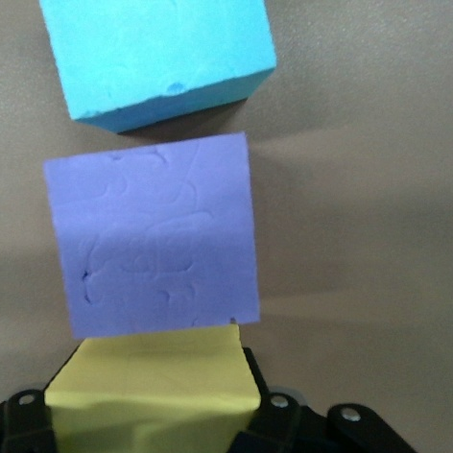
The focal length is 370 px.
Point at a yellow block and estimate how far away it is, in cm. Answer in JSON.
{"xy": [170, 395], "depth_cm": 11.1}
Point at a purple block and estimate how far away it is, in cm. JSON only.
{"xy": [153, 221], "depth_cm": 11.1}
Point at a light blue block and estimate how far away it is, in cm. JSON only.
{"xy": [140, 62], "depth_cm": 10.5}
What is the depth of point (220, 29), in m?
0.103
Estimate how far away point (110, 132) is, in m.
0.162
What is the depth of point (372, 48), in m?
0.153
